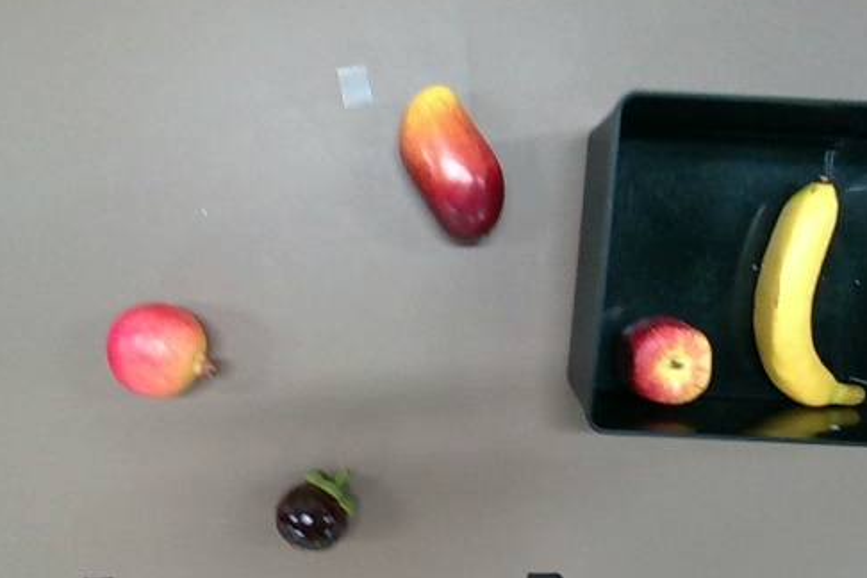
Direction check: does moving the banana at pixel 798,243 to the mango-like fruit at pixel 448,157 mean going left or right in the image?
left

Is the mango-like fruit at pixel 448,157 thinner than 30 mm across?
no

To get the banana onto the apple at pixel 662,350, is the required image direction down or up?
down

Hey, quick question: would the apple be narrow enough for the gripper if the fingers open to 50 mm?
no

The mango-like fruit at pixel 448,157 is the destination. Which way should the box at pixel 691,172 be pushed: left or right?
left

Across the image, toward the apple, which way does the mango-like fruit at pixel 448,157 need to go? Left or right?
right

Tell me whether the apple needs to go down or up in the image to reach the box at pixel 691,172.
up

